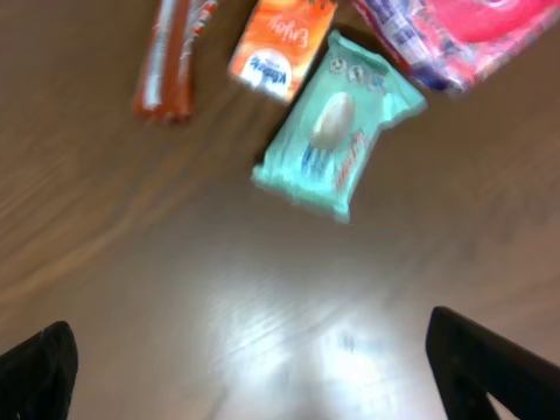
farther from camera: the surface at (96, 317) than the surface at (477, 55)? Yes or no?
Yes.
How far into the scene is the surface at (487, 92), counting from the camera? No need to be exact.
Close to 30 cm.
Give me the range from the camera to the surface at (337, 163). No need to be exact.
Its depth is about 27 cm.
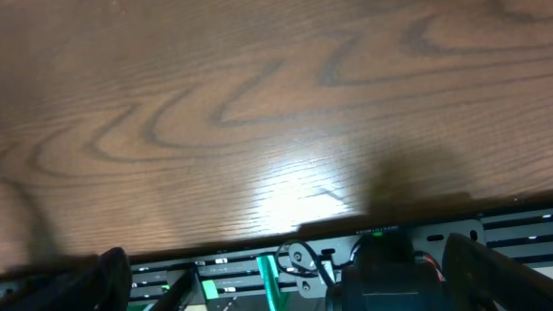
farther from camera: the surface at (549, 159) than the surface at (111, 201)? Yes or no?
No.
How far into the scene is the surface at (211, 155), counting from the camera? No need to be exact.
Close to 39 cm.
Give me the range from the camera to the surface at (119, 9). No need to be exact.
Its depth is about 38 cm.
